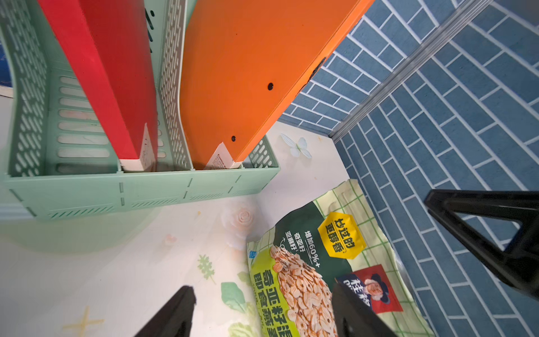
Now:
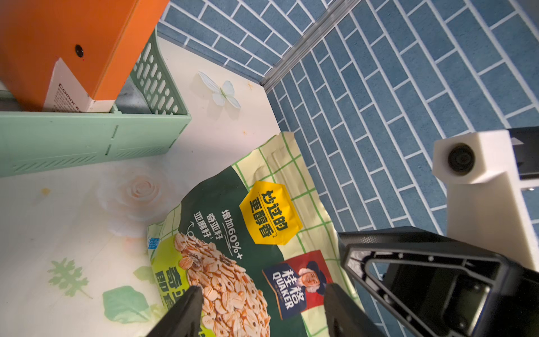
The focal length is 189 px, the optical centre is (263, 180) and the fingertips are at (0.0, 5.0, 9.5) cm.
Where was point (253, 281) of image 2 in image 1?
[328, 286]
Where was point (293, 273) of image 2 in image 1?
[360, 282]
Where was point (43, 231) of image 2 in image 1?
[197, 236]
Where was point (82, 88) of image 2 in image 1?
[230, 156]
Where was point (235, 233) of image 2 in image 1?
[314, 248]
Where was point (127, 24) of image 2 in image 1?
[262, 124]
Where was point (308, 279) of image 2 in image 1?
[373, 288]
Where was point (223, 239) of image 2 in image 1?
[305, 252]
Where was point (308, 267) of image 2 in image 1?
[372, 279]
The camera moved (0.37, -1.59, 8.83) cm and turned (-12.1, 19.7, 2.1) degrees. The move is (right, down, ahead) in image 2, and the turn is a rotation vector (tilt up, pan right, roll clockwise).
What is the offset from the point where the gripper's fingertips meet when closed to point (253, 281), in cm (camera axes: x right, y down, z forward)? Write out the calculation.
Same point in image 1: (328, 286)
Lens distortion: small
Corrected for the turn = (328, 286) rotated by (12.1, -19.7, -2.1) degrees = (261, 233)
Disparity in y = 233 - 281 = -48 px
Pixels from centre = 233 - 180 = 53 px
Depth = (focal length * move down - pixels from centre * move ahead) / disparity = (189 * (-1.59) - 53 * 8.83) / (-48) = (-300.51 - 467.99) / (-48) = -768.5 / (-48) = 16.0 cm
Right of the camera: about -0.8 cm
Down from the camera: about 8.0 cm
Offset = (right, down, depth) - fingertips = (-0.8, 8.0, 16.0) - (0.0, 5.0, 9.5) = (-0.8, 3.0, 6.5) cm
Between the fingers? no
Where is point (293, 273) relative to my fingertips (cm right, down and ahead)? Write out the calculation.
Same point in image 1: (360, 282)
Lens distortion: small
Corrected for the turn = (360, 282) rotated by (12.1, -19.7, -2.1) degrees = (286, 226)
Disparity in y = 226 - 273 = -47 px
Pixels from centre = 226 - 180 = 46 px
Depth = (focal length * move down - pixels from centre * move ahead) / disparity = (189 * (-1.59) - 46 * 8.83) / (-47) = (-300.51 - 406.18) / (-47) = -706.69 / (-47) = 15.0 cm
Right of the camera: about 2.4 cm
Down from the camera: about 6.9 cm
Offset = (right, down, depth) - fingertips = (2.4, 6.9, 15.0) - (0.0, 5.0, 9.5) = (2.4, 1.9, 5.5) cm
Between the fingers? no
